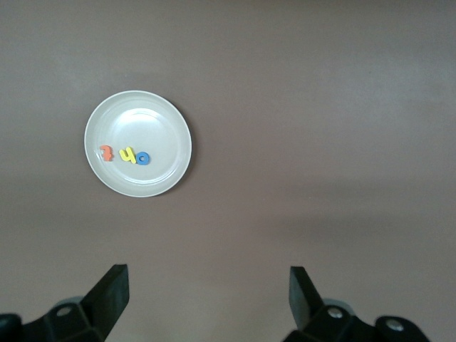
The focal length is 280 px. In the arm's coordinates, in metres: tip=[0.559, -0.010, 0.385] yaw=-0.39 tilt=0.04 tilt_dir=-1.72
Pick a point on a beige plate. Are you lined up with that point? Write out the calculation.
Beige plate: pixel (143, 115)
Going straight down, the gripper lands at: (220, 172)
Offset right in the image ≈ -0.143 m
Offset up in the image ≈ 0.114 m
Image right, in the arm's axes = (cos(yaw), sin(yaw)) = (cos(-0.39), sin(-0.39)) = (0.925, -0.380)
Image up, in the arm's axes = (-sin(yaw), cos(yaw)) = (0.380, 0.925)
Move = offset right · image right + offset up · image up = -0.143 · (0.925, -0.380) + 0.114 · (0.380, 0.925) = (-0.089, 0.160) m
Goal = tip + move = (0.559, -0.010) + (-0.089, 0.160) = (0.470, 0.150) m
Distance to move = √((-0.089)² + 0.160²) = 0.183 m
Lined up (within 0.02 m)? 0.183 ≥ 0.02, so no
